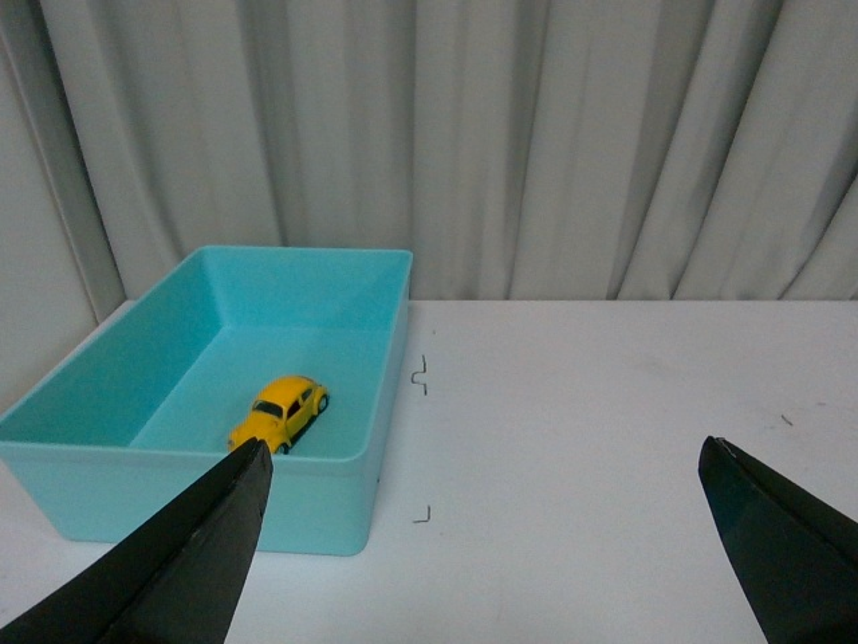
### Closer to the TCP: the yellow beetle toy @ (279, 412) or the turquoise bin @ (342, 501)?
1. the turquoise bin
2. the yellow beetle toy
1.

